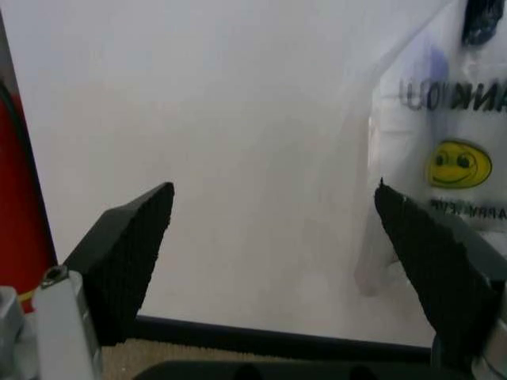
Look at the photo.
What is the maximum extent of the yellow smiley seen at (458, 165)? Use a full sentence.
The physical length of the yellow smiley seen at (458, 165) comes to roughly 96 millimetres.

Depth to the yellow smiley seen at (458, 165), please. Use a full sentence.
The z-distance from the camera to the yellow smiley seen at (458, 165) is 414 millimetres.

